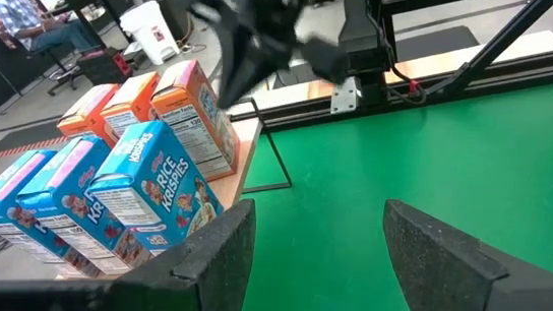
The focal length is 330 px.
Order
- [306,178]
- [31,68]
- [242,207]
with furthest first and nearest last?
[31,68], [306,178], [242,207]

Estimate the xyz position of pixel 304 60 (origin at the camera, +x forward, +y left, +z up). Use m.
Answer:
(0.287, -0.025, 0.083)

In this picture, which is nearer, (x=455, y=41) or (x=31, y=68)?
(x=455, y=41)

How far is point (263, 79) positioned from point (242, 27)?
54 millimetres

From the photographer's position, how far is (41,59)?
4751mm

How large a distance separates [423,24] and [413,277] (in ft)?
10.062

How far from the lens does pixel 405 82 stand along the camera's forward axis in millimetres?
633

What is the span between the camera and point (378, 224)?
1.474 ft

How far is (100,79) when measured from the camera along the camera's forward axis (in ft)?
12.525

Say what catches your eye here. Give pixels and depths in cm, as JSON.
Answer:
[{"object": "blue boxes", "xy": [141, 198], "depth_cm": 24.4}]

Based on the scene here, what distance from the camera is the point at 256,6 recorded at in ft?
0.850

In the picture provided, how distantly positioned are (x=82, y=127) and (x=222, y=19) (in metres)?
0.196

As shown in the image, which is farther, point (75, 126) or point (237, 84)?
point (75, 126)

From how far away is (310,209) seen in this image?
51.1 cm

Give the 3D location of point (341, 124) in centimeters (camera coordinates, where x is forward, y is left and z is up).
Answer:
(63.9, -12.6, 6.0)

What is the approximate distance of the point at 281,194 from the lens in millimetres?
556

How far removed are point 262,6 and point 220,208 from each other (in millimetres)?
201

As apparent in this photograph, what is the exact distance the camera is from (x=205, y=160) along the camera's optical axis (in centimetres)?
38.3
